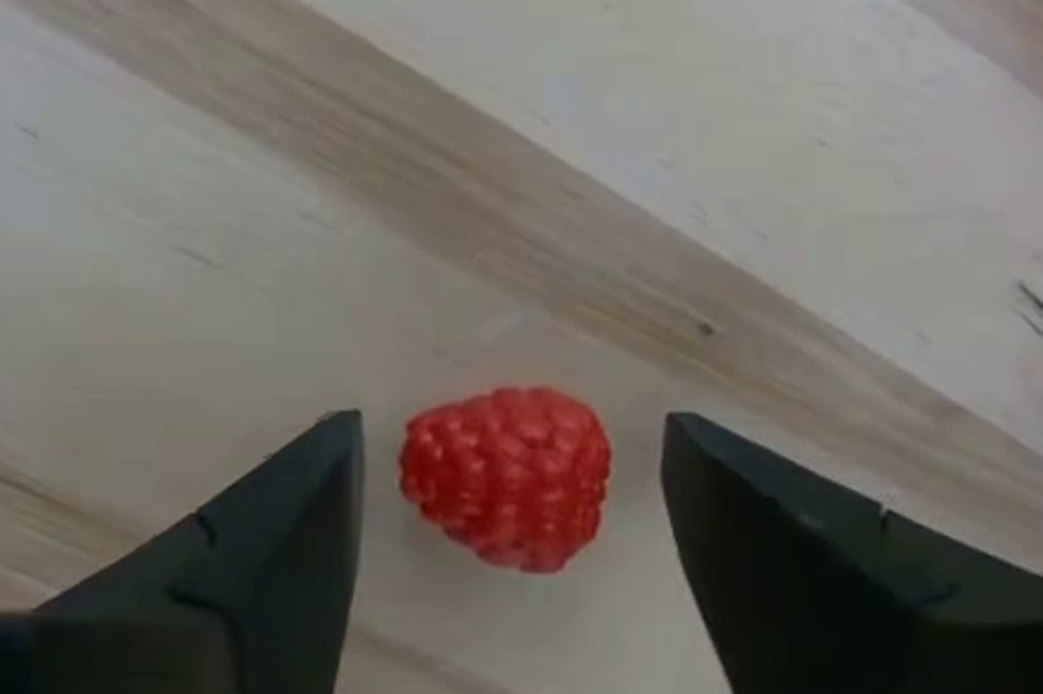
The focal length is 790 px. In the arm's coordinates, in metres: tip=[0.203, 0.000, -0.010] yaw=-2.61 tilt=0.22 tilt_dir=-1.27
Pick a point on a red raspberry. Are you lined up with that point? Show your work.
Red raspberry: pixel (510, 474)
Spot straight below the gripper: (537, 450)
Gap right in the image ≈ -0.005 m
Gap up in the image ≈ -0.001 m
Image right, in the arm's axes = (cos(yaw), sin(yaw)) = (cos(-2.61), sin(-2.61)) = (-0.862, -0.507)
Image up, in the arm's axes = (-sin(yaw), cos(yaw)) = (0.507, -0.862)
Move = gap right × image right + gap up × image up = -0.005 × (-0.862, -0.507) + (-0.001) × (0.507, -0.862) = (0.004, 0.003) m
Target = tip + move = (0.203, 0.000) + (0.004, 0.003) = (0.207, 0.003) m
Length of the move = √(0.004² + 0.003²) = 0.005 m
Lined up (within 0.02 m)? 0.005 < 0.02, so yes
